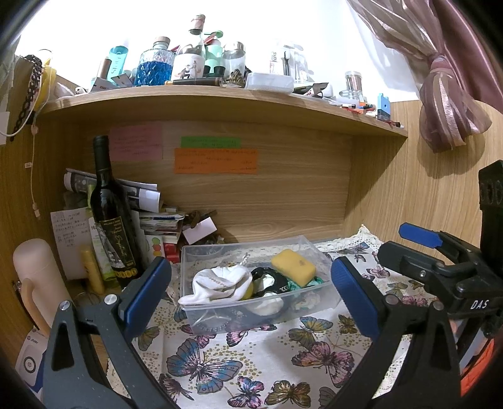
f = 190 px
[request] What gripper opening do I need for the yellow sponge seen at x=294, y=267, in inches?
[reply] 1.6 in
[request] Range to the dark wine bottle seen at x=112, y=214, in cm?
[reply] 24.6 cm
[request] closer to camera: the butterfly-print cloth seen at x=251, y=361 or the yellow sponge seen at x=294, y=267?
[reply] The butterfly-print cloth
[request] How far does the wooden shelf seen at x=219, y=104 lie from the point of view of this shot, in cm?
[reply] 26.9 cm
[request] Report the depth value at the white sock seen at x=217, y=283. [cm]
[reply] 23.7 cm
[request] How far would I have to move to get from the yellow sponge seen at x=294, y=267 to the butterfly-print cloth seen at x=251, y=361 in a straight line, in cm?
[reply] 15.4 cm
